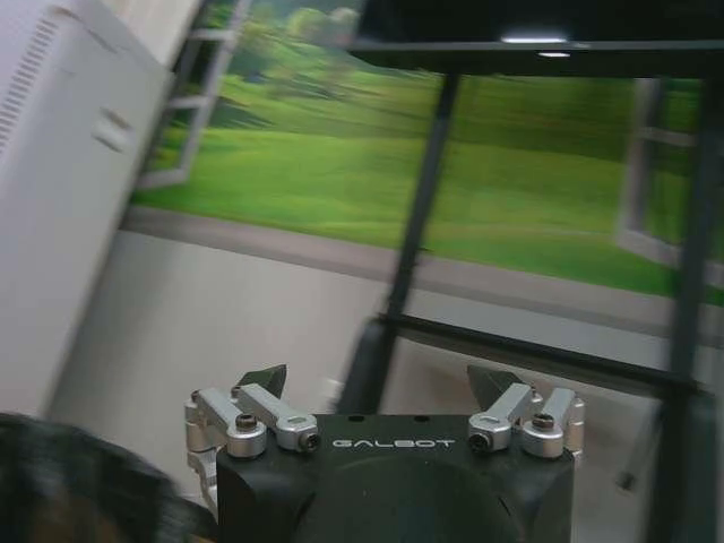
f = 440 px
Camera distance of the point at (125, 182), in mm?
approx. 1036 mm
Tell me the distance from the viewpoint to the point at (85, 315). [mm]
approx. 1305 mm
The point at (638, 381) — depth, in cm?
approx. 62.4 cm
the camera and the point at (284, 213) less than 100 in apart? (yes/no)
yes
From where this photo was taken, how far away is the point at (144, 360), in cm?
approx. 121.7 cm
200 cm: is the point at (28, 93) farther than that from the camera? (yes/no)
no
